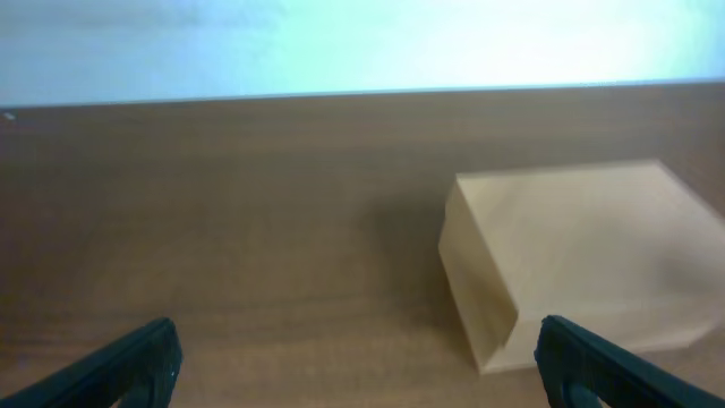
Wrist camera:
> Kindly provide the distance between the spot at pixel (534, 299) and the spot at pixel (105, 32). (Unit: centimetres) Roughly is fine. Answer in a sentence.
Measured in 3D, the distance from the spot at pixel (534, 299) to the spot at pixel (105, 32) is 64 cm.
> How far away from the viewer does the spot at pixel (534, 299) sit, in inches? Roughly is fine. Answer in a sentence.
The camera is separated from the spot at pixel (534, 299) by 9 in.
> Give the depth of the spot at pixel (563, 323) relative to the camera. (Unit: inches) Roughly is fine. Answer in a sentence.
The spot at pixel (563, 323) has a depth from the camera of 3 in.
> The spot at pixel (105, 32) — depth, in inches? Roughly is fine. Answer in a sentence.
The spot at pixel (105, 32) lies at roughly 21 in from the camera.
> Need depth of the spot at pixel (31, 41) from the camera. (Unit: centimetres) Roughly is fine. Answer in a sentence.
The distance between the lens and the spot at pixel (31, 41) is 52 cm.
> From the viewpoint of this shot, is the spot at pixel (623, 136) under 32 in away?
yes
